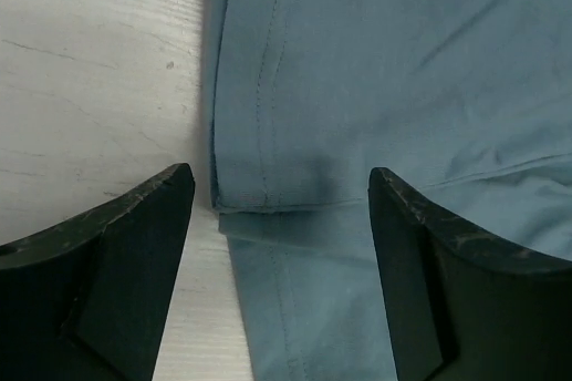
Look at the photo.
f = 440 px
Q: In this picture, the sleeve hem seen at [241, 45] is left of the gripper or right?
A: left
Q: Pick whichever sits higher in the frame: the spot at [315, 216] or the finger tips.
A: the finger tips
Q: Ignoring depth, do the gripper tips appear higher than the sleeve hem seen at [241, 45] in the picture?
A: no
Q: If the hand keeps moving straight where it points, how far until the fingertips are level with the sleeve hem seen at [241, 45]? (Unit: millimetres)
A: 47
